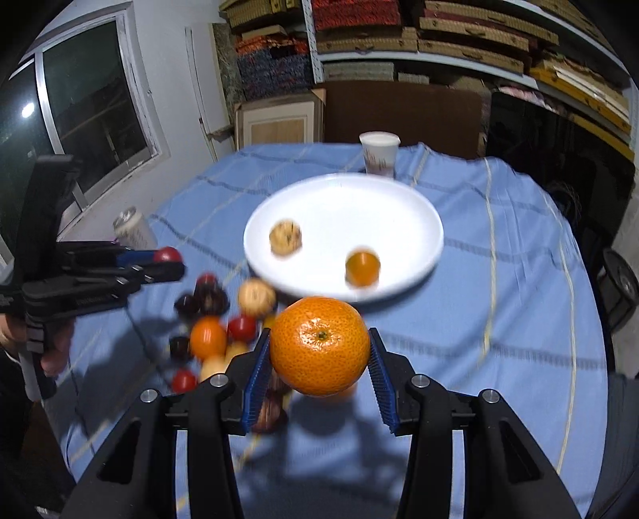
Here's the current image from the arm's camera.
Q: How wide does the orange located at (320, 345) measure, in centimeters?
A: 4.2 centimeters
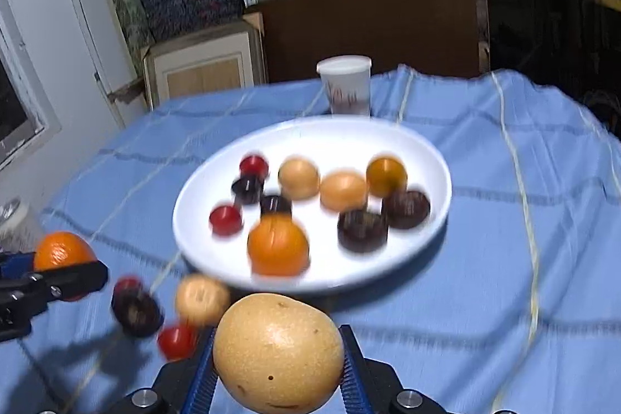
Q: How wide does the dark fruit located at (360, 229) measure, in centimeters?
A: 4.0 centimeters
